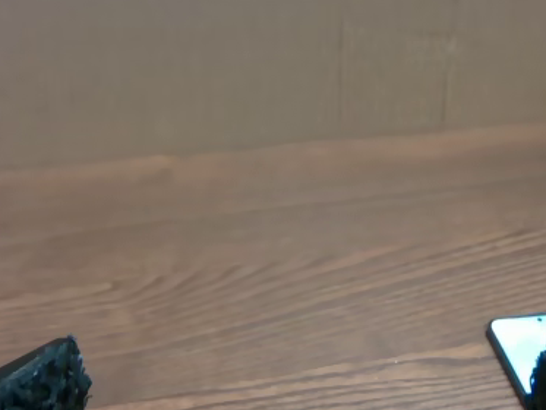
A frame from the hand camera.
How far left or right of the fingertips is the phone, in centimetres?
13.4 right
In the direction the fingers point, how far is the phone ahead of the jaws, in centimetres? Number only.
17.5
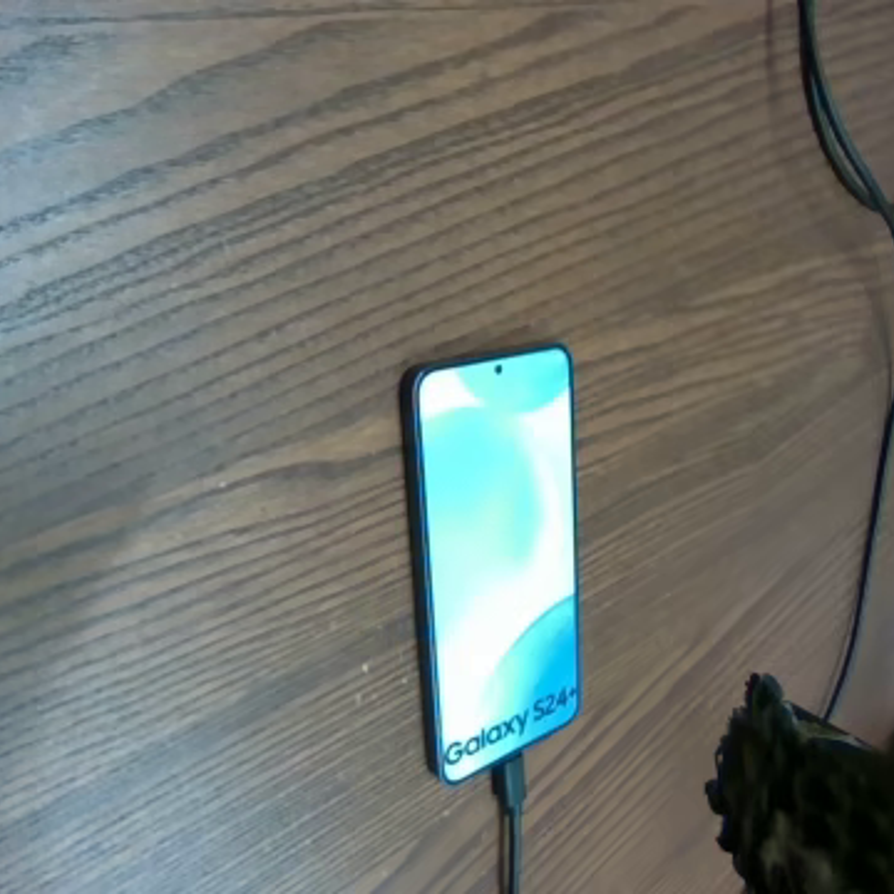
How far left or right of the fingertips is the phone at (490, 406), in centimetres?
4.7 right
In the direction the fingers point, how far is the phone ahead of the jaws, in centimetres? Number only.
19.0
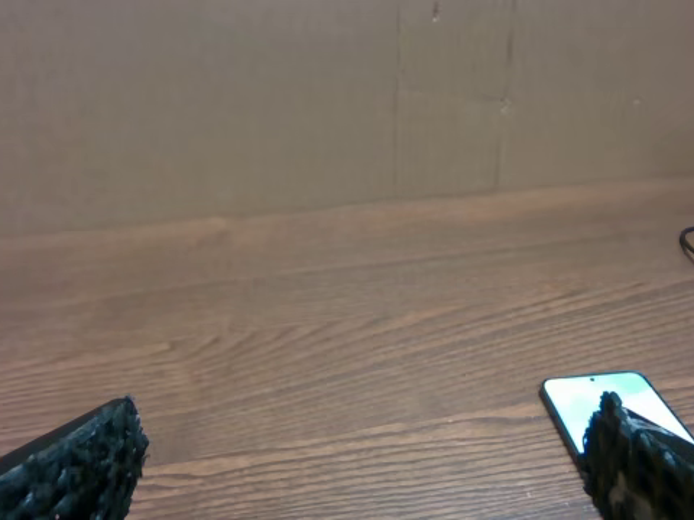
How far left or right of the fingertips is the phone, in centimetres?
13.3 right
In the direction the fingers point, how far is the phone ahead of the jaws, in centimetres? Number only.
17.4
